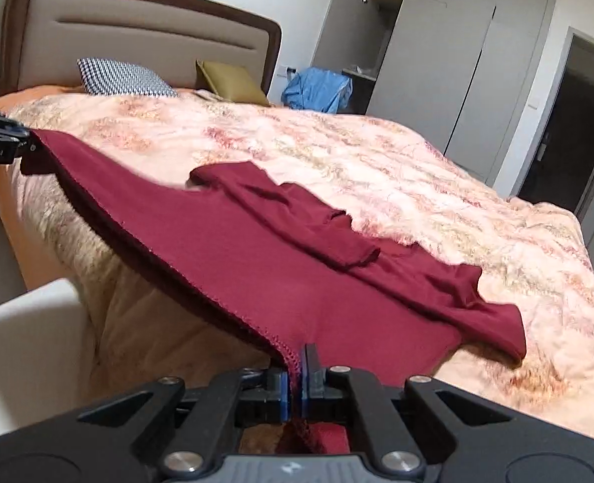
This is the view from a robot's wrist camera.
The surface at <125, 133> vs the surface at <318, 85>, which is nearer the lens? surface at <125, 133>
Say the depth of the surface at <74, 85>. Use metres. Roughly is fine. 1.4
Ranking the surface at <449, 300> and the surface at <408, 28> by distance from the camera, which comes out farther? surface at <408, 28>
